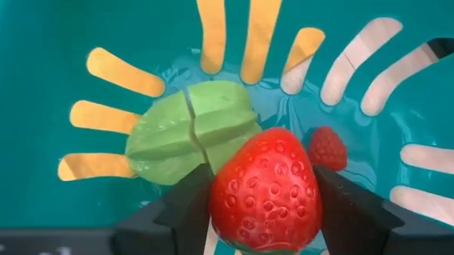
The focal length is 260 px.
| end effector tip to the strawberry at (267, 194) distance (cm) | 2.4 |
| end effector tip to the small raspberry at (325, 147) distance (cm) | 6.3 |
